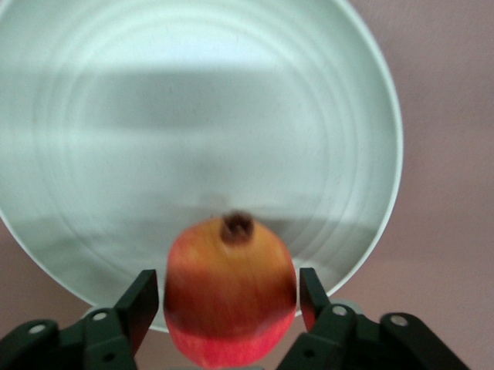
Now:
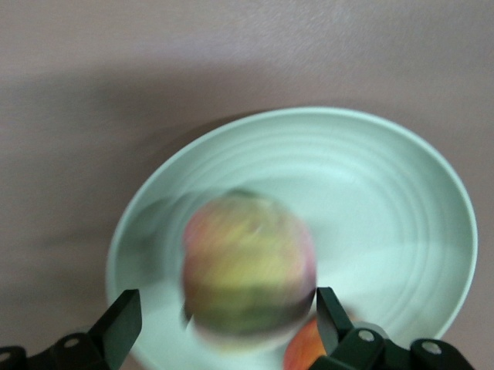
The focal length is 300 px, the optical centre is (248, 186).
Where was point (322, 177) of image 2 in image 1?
[238, 75]
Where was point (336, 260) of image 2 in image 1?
[249, 185]
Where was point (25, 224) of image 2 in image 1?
out of view
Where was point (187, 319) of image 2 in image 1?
moved
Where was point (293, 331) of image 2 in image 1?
moved
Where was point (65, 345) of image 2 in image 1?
on the gripper
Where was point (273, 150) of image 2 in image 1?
[183, 29]
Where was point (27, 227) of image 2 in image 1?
out of view
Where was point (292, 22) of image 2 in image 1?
out of view
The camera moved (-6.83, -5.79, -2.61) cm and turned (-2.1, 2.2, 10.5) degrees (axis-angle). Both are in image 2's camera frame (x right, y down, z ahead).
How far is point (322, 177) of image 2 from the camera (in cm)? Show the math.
In image 1: (238, 75)
Lens distortion: small
With the camera's turn undone = (238, 75) rotated by (2.1, -2.2, -10.5) degrees = (205, 67)
Disparity in x = 205 - 322 = -117 px
Pixels from centre = 205 - 248 = -43 px
Depth = (focal length * move right - pixels from centre * move ahead) / disparity = (300 * (-6.83) - (-43) * (-2.61)) / (-117) = (-2049 - 112.23) / (-117) = -2161.23 / (-117) = 18.5 cm
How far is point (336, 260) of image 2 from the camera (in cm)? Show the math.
In image 1: (249, 185)
Lens distortion: small
With the camera's turn undone = (249, 185) rotated by (2.1, -2.2, -10.5) degrees = (236, 175)
Disparity in x = 236 - 336 = -100 px
Pixels from centre = 236 - 248 = -12 px
Depth = (focal length * move right - pixels from centre * move ahead) / disparity = (300 * (-6.83) - (-12) * (-2.61)) / (-100) = (-2049 - 31.32) / (-100) = -2080.32 / (-100) = 20.8 cm
